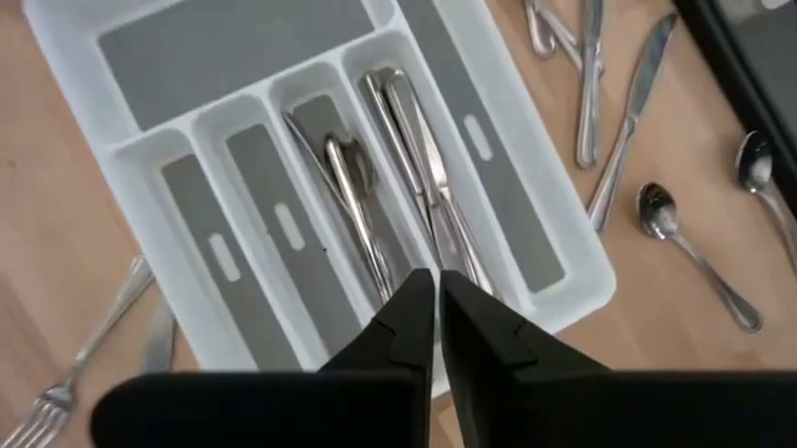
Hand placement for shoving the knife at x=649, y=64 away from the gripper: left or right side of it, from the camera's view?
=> Left.
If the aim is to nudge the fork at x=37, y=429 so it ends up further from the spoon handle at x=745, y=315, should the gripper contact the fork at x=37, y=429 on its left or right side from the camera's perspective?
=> Right.
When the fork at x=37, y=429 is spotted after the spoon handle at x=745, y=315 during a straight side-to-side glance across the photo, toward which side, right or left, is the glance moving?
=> Left.
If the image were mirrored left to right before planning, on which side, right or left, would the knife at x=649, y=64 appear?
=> Left.
